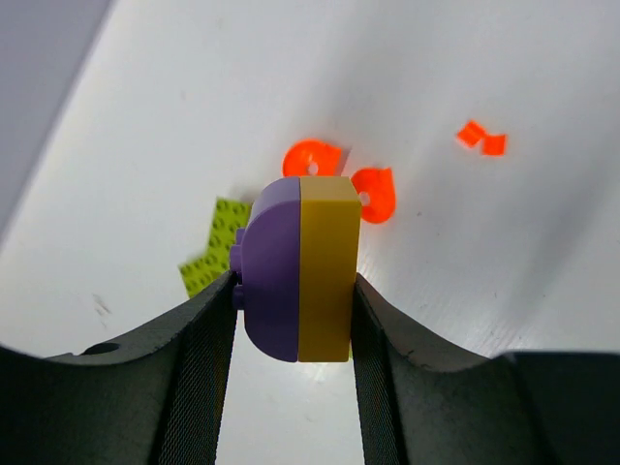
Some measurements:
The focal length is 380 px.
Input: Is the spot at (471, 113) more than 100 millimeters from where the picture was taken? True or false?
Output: True
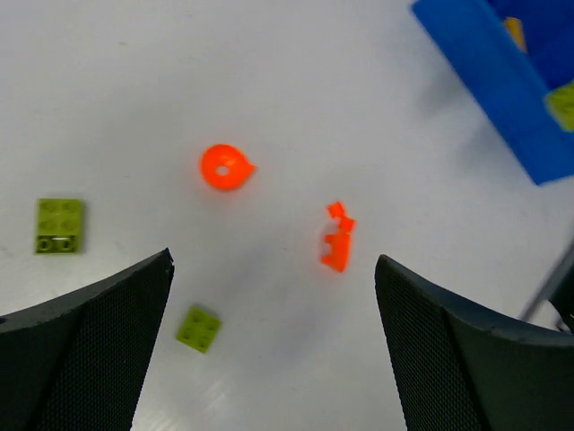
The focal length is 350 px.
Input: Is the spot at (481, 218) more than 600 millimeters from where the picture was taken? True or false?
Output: False
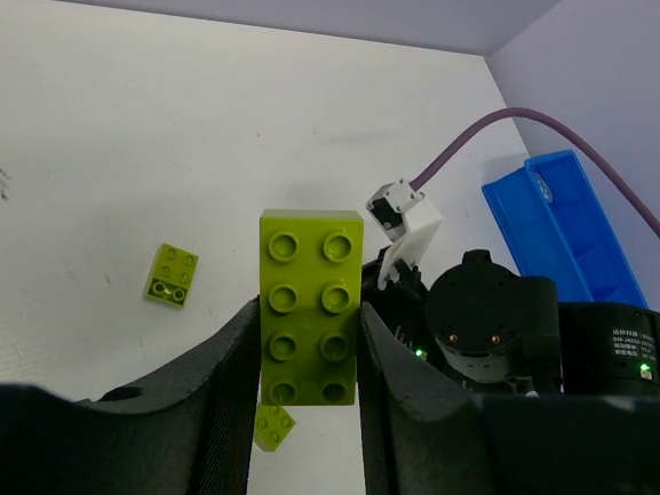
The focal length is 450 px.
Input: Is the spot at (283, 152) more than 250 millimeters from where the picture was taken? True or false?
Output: True
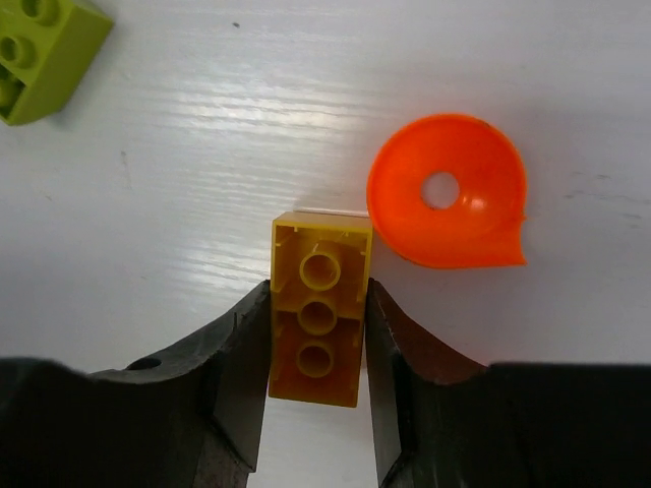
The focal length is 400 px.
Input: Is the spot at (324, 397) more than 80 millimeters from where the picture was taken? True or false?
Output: True
